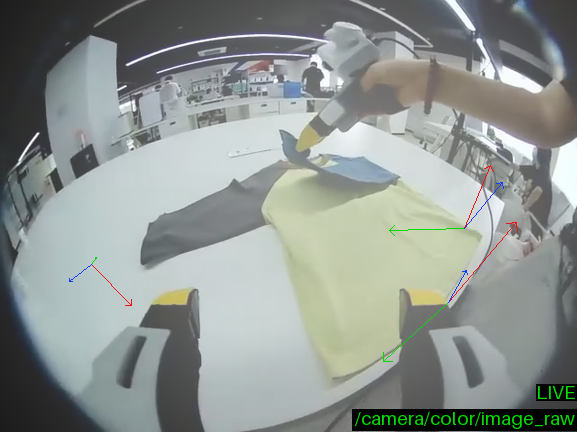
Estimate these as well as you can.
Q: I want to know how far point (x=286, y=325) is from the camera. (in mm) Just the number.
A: 167
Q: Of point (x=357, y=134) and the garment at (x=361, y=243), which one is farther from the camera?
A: point (x=357, y=134)
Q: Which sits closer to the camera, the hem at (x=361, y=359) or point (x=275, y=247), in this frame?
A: hem at (x=361, y=359)
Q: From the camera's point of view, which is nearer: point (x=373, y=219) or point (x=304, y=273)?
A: point (x=304, y=273)
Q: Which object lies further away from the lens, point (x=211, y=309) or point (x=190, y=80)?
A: point (x=190, y=80)
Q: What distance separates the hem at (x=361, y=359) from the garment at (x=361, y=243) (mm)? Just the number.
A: 159
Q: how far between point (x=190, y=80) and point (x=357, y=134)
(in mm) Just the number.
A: 7144
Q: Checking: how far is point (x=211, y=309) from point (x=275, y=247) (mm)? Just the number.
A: 117
